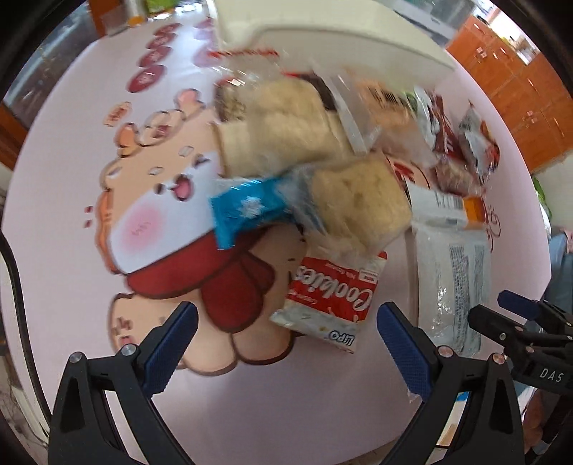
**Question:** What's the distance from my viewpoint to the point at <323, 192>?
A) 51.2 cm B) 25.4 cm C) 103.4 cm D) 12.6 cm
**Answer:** D

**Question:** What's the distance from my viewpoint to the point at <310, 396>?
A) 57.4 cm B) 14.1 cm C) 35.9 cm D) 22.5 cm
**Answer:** B

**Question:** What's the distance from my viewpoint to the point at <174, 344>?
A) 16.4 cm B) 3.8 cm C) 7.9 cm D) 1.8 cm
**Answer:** C

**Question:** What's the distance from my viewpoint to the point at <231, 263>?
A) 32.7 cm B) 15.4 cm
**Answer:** B

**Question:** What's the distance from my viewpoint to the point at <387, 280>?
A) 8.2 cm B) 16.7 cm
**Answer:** B

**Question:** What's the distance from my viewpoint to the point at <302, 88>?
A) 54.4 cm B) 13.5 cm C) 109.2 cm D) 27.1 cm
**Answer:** B

